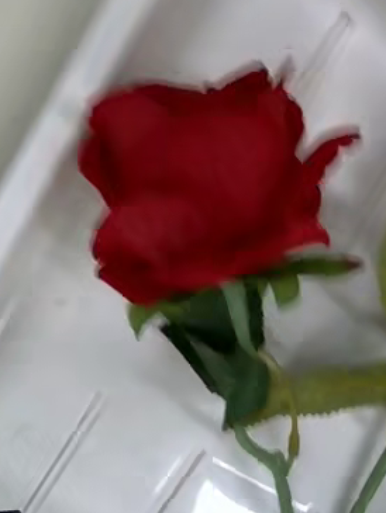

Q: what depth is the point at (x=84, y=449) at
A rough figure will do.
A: Around 9 inches.
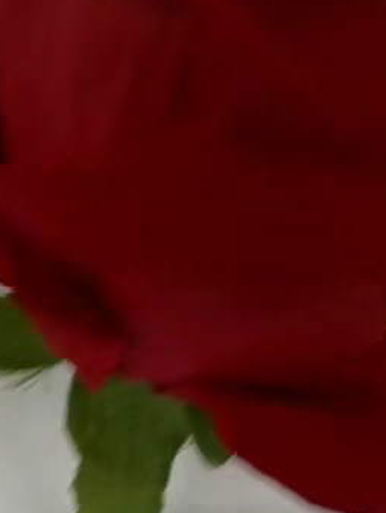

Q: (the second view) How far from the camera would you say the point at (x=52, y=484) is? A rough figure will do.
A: Around 5 inches.
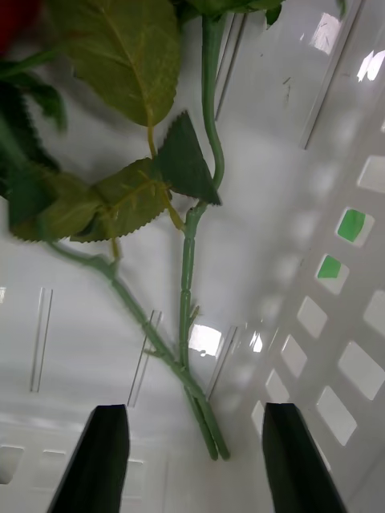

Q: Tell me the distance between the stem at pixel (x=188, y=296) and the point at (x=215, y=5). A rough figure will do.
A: Around 5 inches.
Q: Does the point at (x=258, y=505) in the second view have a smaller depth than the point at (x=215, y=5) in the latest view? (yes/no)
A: No.
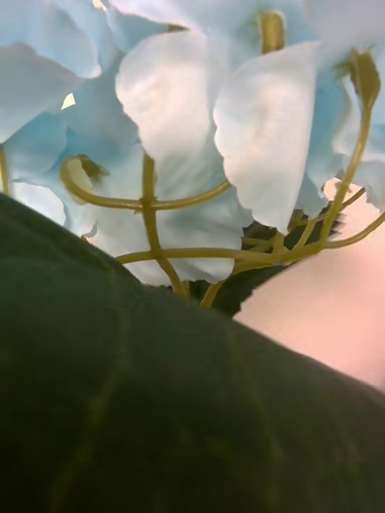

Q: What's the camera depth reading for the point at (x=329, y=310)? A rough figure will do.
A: Around 8 inches.
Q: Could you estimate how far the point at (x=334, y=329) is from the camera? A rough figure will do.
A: Around 8 inches.
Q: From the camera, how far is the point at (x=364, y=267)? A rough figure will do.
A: Around 8 inches.
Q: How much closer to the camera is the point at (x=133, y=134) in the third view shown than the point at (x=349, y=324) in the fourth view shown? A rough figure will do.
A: 3 inches.
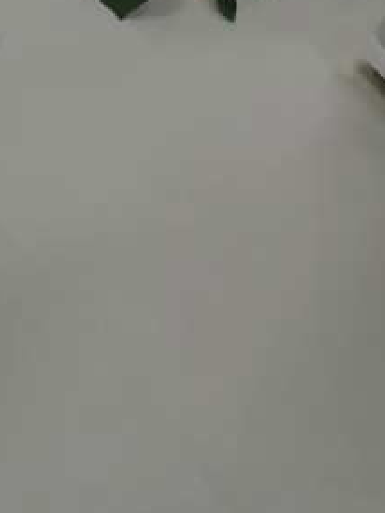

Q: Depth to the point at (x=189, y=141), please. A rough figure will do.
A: Around 22 inches.
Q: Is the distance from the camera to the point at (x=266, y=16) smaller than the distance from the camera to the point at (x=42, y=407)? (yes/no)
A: No.
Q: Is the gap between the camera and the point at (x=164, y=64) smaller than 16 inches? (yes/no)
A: No.
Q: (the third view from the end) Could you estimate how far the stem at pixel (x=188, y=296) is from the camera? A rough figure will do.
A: Around 7 inches.
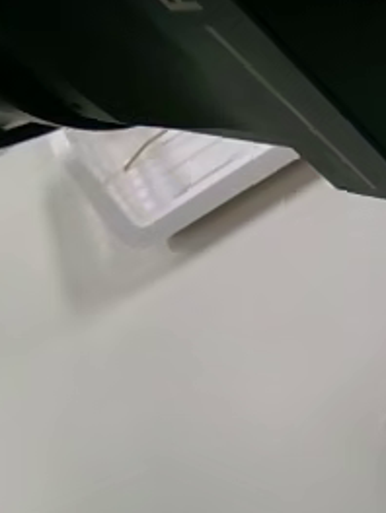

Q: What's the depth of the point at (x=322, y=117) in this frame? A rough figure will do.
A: Around 5 inches.
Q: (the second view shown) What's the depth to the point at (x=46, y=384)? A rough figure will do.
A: Around 5 inches.
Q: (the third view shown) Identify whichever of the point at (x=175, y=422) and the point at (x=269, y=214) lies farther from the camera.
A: The point at (x=175, y=422).
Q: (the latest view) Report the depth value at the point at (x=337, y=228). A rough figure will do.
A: Around 22 inches.
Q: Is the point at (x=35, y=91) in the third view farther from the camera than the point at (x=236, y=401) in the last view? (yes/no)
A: No.
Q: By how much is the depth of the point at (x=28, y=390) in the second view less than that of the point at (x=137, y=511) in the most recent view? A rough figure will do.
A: 12 inches.
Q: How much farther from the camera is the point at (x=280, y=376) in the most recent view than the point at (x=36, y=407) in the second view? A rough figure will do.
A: 13 inches.
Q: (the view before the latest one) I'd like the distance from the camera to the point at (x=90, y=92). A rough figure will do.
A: Around 21 inches.
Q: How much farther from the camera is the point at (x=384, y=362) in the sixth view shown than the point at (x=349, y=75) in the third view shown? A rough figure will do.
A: 12 inches.
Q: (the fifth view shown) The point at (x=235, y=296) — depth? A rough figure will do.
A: Around 19 inches.
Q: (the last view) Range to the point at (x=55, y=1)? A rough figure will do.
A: Around 5 inches.
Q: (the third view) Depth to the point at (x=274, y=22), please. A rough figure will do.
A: Around 5 inches.
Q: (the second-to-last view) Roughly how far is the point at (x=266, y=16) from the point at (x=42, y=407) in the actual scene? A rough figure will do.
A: Around 19 inches.
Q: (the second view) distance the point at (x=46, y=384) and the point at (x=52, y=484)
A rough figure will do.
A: Around 1 inch.
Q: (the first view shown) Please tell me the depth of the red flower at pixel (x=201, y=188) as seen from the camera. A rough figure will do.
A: Around 6 inches.
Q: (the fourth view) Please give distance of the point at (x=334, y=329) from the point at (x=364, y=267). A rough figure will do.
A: Around 2 inches.
